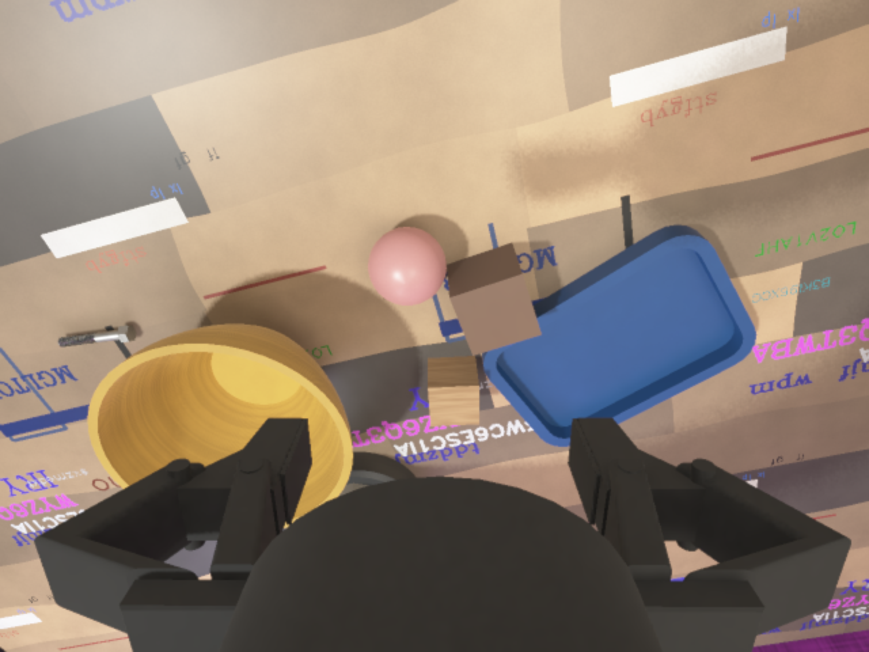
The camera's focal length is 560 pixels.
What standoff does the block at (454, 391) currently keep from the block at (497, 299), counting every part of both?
2.7 centimeters

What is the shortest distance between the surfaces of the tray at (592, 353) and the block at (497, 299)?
0.5 centimeters

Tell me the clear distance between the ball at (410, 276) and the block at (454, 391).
5.3 centimeters

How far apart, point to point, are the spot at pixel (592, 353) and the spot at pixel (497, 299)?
9.3 centimeters

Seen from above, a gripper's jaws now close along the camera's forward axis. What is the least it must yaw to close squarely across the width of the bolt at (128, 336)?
8 degrees

